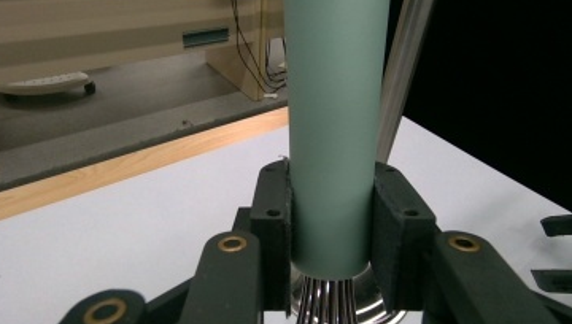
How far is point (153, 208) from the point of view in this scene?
1.331 ft

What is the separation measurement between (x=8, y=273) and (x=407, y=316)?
0.383m

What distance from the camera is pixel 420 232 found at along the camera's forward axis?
0.076 meters

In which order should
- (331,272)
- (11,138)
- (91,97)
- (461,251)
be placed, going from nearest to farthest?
(461,251) < (331,272) < (11,138) < (91,97)

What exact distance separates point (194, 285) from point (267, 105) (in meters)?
1.770

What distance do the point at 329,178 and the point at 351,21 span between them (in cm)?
3.7

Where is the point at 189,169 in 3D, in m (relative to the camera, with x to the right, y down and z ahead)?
(-0.129, 0.010, 0.464)

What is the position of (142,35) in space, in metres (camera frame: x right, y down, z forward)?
(-0.552, -0.485, 1.340)

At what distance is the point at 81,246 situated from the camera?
35.7cm

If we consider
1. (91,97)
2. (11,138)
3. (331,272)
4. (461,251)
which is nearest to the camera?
(461,251)

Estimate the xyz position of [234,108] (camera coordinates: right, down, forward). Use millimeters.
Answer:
(-260, -268, 1754)

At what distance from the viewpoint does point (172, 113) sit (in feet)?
5.510

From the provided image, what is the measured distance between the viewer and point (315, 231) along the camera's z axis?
0.299 ft

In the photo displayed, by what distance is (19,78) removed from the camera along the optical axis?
3.920 feet

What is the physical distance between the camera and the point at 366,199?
0.299 feet

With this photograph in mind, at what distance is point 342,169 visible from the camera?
0.086m

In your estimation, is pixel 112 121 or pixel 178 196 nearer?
pixel 178 196

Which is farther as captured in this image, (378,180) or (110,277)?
(110,277)

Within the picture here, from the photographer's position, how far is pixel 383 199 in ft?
0.283

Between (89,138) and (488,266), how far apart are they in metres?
1.668

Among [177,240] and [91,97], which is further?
[91,97]

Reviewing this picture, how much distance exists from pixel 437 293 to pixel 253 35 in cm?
166.7

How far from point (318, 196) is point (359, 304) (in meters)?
0.276
